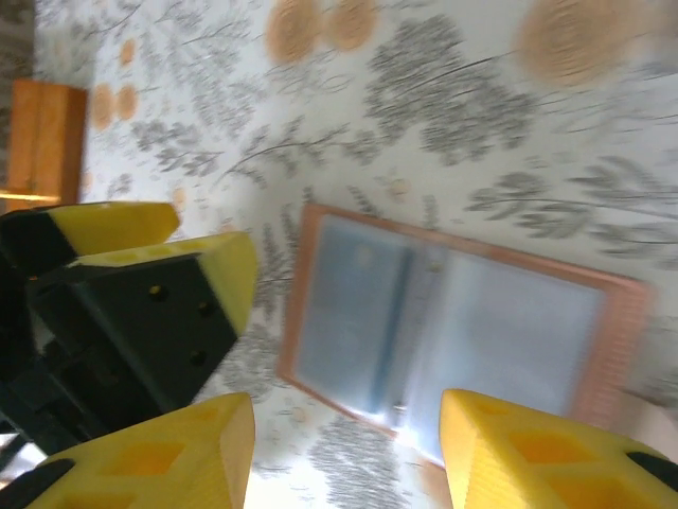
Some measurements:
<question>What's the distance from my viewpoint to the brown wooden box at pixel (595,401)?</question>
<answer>The brown wooden box at pixel (595,401) sits about 15.8 centimeters away.</answer>
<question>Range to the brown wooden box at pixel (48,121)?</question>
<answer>About 37.5 centimeters from the camera.</answer>
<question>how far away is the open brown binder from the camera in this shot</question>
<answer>It's 20.9 centimeters away.</answer>
